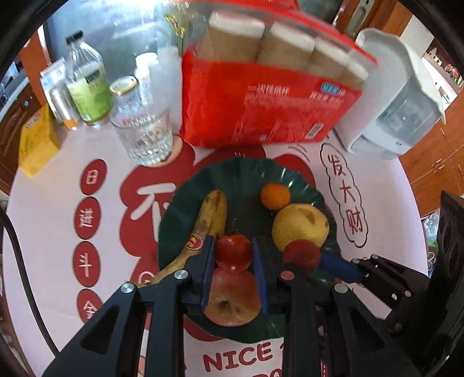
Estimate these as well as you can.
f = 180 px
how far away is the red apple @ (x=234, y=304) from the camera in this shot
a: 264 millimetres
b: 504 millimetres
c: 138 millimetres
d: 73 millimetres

c

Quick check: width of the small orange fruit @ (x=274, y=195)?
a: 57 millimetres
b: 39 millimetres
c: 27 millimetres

b

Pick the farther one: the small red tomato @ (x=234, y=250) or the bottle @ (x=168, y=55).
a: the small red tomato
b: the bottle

b

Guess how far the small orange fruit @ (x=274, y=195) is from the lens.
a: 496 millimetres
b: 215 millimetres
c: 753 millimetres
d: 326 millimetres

b

